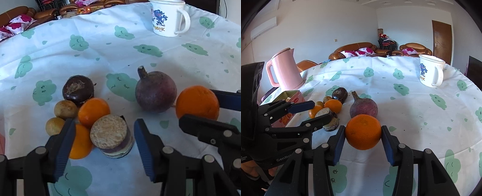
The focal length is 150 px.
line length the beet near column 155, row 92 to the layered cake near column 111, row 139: 2.6 in
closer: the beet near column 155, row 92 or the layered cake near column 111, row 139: the layered cake
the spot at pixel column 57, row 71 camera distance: 9.9 in
